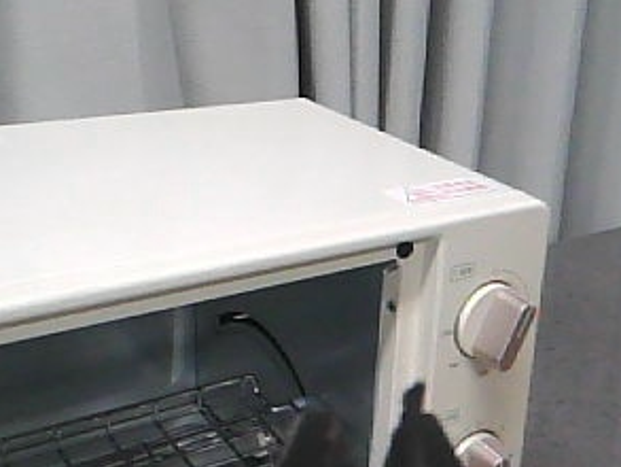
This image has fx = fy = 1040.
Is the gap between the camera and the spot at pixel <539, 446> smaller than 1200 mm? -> yes
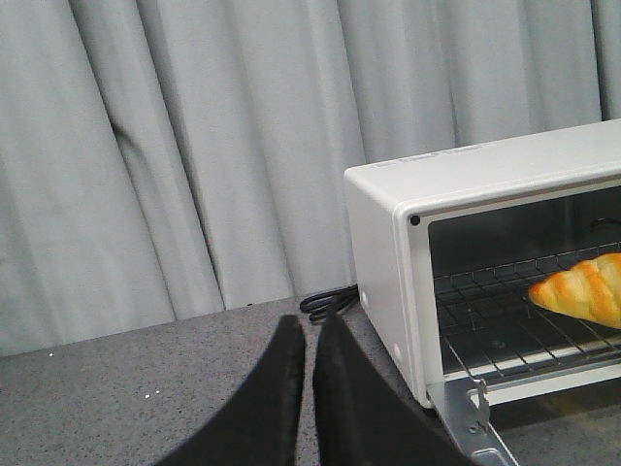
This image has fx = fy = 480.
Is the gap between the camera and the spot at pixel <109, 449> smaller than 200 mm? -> no
